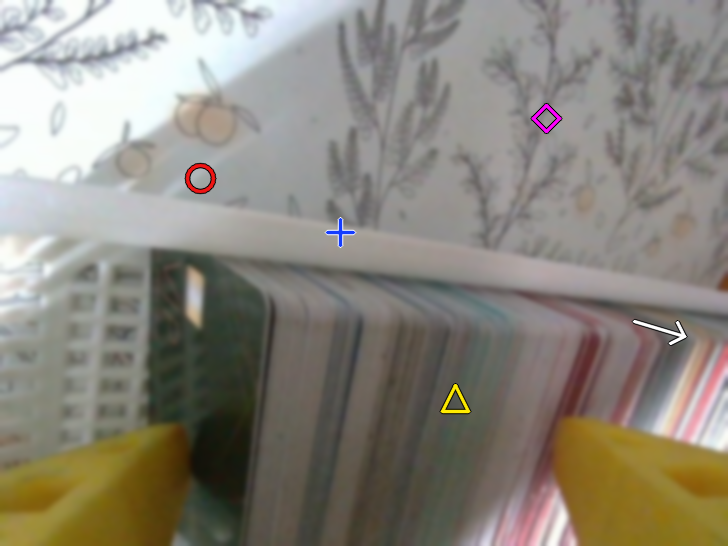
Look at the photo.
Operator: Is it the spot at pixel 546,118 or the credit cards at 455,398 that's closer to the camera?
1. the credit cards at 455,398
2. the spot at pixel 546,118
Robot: 1.
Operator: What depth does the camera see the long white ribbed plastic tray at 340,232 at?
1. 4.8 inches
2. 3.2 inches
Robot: 2.
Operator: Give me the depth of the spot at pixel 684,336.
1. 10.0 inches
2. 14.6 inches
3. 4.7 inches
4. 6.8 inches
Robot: 3.
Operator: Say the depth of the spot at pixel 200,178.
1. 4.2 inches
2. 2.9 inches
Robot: 1.
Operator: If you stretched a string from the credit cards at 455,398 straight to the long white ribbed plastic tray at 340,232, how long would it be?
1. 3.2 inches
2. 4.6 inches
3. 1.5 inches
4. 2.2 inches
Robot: 3.
